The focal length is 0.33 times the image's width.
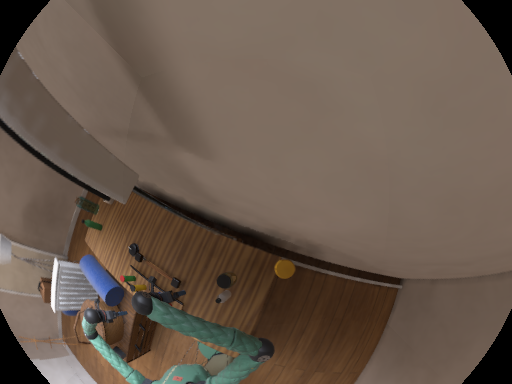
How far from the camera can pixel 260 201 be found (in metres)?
0.478

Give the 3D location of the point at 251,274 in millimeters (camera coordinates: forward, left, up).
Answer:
(923, 27, -488)

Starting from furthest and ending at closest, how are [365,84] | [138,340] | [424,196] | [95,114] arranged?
1. [138,340]
2. [95,114]
3. [424,196]
4. [365,84]

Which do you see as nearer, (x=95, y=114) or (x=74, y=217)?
(x=95, y=114)

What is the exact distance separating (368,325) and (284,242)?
1671mm

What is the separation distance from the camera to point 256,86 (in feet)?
0.466

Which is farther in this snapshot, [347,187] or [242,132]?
[347,187]

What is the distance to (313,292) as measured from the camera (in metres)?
1.536

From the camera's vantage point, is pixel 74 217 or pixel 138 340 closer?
pixel 138 340

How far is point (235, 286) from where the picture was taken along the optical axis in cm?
90.1

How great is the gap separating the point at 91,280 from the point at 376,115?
2160 millimetres

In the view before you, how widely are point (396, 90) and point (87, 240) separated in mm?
2203

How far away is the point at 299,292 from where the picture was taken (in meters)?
1.555

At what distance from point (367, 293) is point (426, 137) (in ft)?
7.032

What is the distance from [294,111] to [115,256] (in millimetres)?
1628

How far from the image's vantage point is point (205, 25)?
88 mm

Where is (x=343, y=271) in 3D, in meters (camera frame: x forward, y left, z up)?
(1.580, -0.980, -0.890)

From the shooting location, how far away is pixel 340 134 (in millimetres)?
157

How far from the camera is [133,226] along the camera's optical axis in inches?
43.50

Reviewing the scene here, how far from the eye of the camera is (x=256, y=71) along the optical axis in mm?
125

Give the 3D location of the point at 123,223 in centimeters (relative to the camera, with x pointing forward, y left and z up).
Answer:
(112.3, 113.3, -26.9)

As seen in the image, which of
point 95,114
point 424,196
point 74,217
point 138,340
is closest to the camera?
point 424,196

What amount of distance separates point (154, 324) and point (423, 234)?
2543 mm
